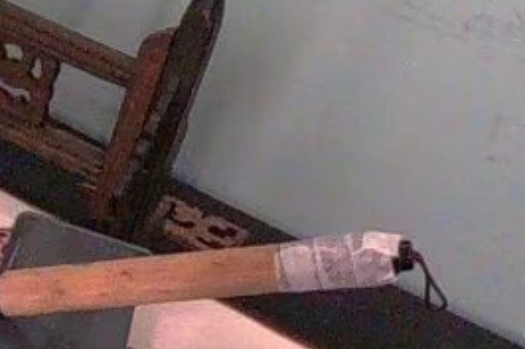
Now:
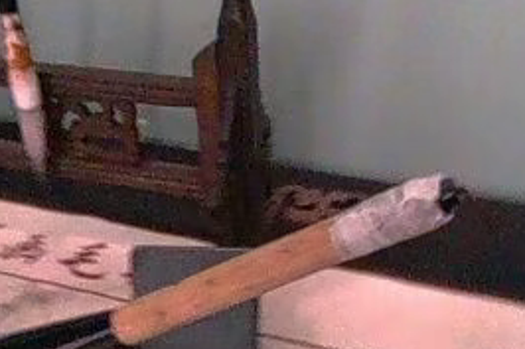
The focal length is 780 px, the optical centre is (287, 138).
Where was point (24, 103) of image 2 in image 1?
out of view
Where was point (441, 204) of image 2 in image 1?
[395, 263]
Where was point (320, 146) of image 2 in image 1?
[211, 167]
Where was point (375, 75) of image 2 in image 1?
[291, 116]
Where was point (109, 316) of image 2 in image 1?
out of view
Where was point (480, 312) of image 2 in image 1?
out of view
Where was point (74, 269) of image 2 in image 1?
out of view
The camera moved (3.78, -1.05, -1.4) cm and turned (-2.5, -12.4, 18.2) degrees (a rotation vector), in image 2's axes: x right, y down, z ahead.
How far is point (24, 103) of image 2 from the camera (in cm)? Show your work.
In image 1: out of view, so can't triangulate
Depth ≈ 35.0 cm
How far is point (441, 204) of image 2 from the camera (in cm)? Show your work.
In image 1: (395, 263)
Lens distortion: small
Corrected for the turn = (395, 263) rotated by (2.5, 12.4, -18.2) degrees = (602, 165)
Shift in x = 602 - 441 = 161 px
Pixels from centre = 602 - 287 = 315 px
Depth = (focal length * move right - pixels from centre * move ahead) / shift = (780 * 3.78 - 315 * (-1.4)) / 161 = (2948.4 - (-441)) / 161 = 3389.4 / 161 = 21.1 cm
